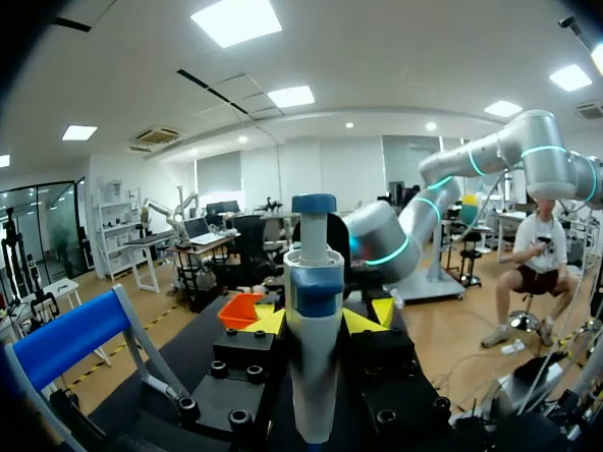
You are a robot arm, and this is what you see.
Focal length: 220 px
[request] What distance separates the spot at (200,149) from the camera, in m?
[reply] 4.676 m
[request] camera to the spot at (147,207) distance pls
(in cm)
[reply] 223.8 cm
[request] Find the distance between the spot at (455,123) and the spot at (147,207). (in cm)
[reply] 552.2 cm
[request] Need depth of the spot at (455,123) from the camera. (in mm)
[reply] 3231 mm
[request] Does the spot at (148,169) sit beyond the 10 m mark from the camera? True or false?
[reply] false
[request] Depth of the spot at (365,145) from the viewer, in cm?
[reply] 488.9 cm
